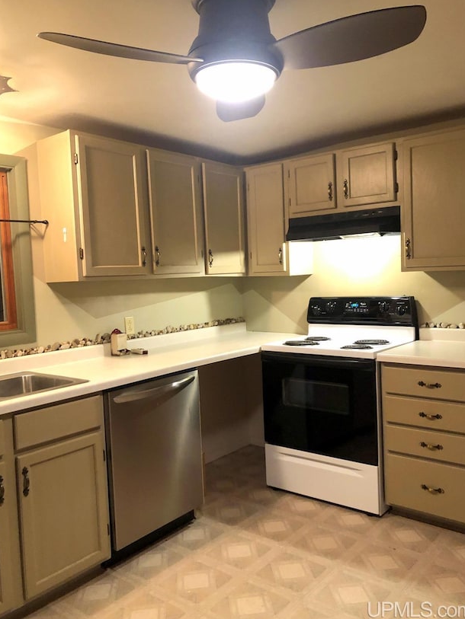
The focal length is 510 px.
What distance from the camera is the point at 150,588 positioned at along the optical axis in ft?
7.30

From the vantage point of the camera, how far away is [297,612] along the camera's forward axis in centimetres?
203

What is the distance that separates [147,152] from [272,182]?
94 cm

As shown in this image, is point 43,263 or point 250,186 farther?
point 250,186

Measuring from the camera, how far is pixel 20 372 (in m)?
2.60

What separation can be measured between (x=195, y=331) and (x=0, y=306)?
1.39 m

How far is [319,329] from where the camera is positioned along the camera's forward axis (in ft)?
11.7

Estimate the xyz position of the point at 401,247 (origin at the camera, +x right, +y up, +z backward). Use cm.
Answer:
(96, 36, -289)

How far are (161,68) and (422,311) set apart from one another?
2055 mm

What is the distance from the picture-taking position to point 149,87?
2.31 meters

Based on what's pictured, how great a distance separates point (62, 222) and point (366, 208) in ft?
5.68

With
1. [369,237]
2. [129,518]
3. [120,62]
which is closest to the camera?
[120,62]

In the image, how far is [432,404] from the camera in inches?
102

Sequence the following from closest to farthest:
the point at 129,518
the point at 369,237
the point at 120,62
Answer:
the point at 120,62 → the point at 129,518 → the point at 369,237

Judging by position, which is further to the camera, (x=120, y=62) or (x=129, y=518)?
(x=129, y=518)

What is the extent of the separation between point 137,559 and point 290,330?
1926 millimetres

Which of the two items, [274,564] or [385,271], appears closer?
[274,564]

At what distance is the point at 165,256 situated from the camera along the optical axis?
3.03 meters

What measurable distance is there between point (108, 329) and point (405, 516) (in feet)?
6.54

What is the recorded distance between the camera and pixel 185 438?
2.72 metres

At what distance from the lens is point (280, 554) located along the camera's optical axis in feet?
8.03

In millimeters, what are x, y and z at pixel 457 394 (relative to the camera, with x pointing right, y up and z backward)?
(1104, -415, -2494)

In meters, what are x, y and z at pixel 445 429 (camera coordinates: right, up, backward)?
(1.07, -0.60, -2.56)
